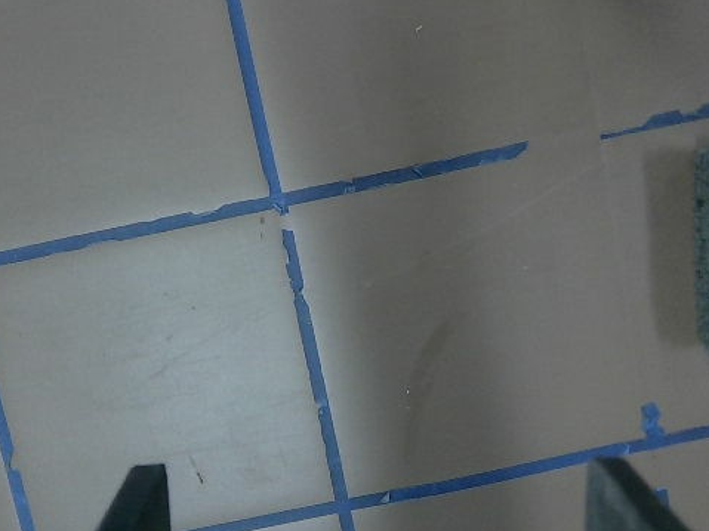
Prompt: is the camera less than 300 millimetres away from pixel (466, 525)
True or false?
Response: False.

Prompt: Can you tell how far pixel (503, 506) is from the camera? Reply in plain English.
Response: I'd say 539 millimetres.

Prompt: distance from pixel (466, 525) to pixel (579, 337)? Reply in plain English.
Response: That's roughly 167 millimetres.

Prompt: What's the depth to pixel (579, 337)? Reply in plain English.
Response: The camera is 522 millimetres from pixel (579, 337).

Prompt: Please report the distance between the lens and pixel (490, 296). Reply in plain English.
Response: 514 millimetres, roughly.

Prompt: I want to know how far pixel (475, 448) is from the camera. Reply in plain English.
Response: Roughly 531 millimetres.

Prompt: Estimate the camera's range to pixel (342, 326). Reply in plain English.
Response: Around 511 millimetres.

